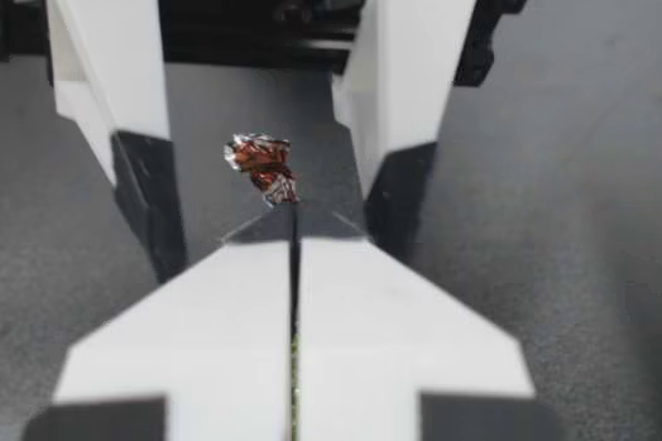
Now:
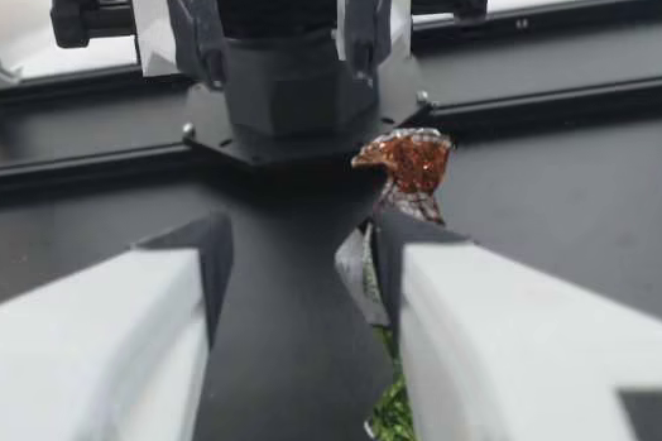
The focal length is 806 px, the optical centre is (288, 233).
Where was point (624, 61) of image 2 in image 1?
out of view
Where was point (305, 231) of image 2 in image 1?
[306, 90]
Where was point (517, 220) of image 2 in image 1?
[545, 73]
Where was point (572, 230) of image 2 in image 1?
[608, 85]
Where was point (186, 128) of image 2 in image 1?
out of view
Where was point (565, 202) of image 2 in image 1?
[600, 49]
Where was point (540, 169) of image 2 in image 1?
[571, 5]
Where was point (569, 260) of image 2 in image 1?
[603, 125]
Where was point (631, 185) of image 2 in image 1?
out of view
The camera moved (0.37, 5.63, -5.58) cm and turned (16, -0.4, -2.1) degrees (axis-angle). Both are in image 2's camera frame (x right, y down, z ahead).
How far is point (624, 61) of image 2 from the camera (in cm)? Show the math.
In image 1: out of view, so can't triangulate
Estimated depth ≈ 73.3 cm
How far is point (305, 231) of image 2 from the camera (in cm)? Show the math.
In image 1: (306, 90)
Lens distortion: small
Corrected for the turn = (306, 90) rotated by (-16, 0.4, 2.1) degrees = (313, 318)
Shift in y = 318 - 231 = 87 px
Pixels from centre = 318 - 233 = 85 px
Depth = (focal length * move down - pixels from centre * move ahead) / shift = (806 * 5.63 - 85 * (-5.58)) / 87 = (4537.78 - (-474.3)) / 87 = 5012.08 / 87 = 57.6 cm
